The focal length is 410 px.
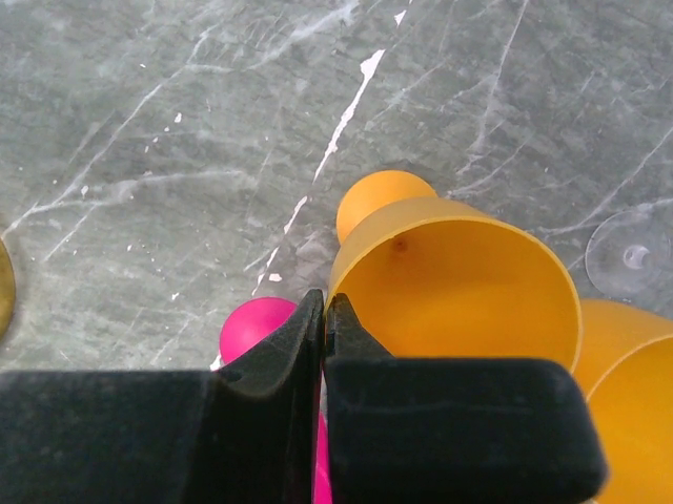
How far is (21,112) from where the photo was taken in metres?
0.272

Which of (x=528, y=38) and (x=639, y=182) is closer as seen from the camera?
(x=528, y=38)

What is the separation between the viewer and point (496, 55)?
0.286m

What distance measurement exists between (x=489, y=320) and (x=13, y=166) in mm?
316

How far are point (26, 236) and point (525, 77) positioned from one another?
14.51 inches

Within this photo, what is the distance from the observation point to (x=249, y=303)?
30.3 cm

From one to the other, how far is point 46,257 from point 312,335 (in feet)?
0.911

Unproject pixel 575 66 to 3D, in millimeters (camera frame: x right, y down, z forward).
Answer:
(165, -130, 291)

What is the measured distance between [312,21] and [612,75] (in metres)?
0.217

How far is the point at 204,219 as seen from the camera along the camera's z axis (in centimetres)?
29.3

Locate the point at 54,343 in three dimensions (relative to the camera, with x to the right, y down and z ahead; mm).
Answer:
(-214, 70, 302)

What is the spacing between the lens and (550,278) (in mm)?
138

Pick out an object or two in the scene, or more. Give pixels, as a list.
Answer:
- orange glass [452,273]

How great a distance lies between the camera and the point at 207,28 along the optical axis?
0.888ft

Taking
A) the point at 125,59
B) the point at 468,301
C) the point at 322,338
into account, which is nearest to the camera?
the point at 322,338

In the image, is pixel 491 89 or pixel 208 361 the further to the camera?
pixel 208 361

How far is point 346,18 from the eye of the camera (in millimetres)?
275

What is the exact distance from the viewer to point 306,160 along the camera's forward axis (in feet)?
0.953
